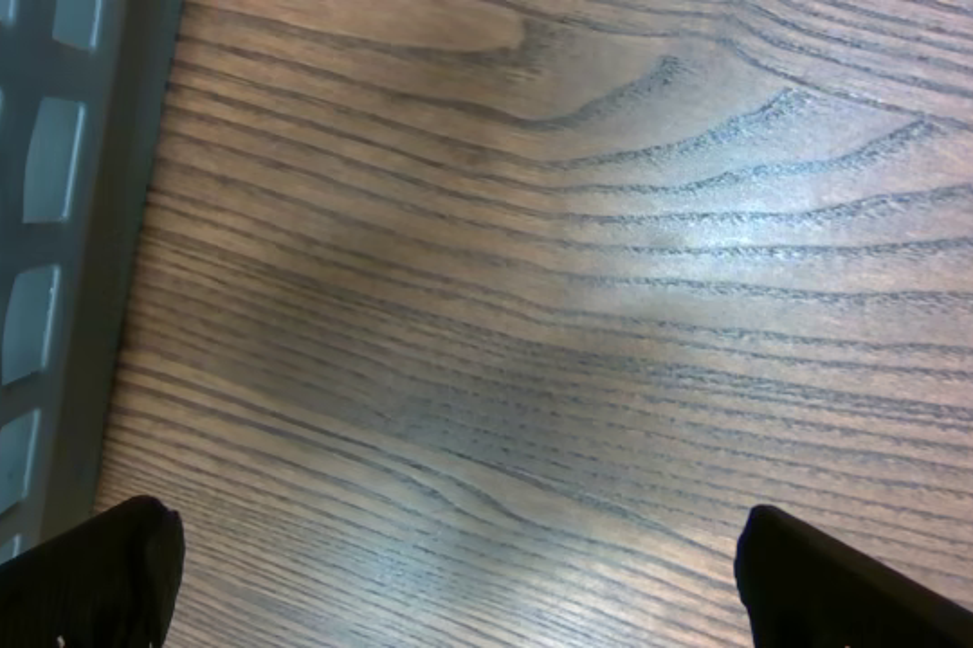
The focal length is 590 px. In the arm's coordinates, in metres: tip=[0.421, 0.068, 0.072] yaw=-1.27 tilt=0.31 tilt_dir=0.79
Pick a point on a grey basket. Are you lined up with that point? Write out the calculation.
Grey basket: pixel (18, 81)
Where the gripper would land: (488, 394)
Gap right in the picture: about -0.079 m
Gap up in the picture: about 0.075 m
Picture right, in the arm's axes = (cos(yaw), sin(yaw)) = (cos(-1.27), sin(-1.27)) = (0.296, -0.955)
Picture up, in the arm's axes = (-sin(yaw), cos(yaw)) = (0.955, 0.296)
Move = gap right * picture right + gap up * picture up = -0.079 * (0.296, -0.955) + 0.075 * (0.955, 0.296) = (0.048, 0.098) m
Target = tip + move = (0.421, 0.068) + (0.048, 0.098) = (0.469, 0.166) m
Length of the move = sqrt(0.048^2 + 0.098^2) = 0.109 m
Lined up (within 0.02 m)? 0.109 >= 0.02, so no
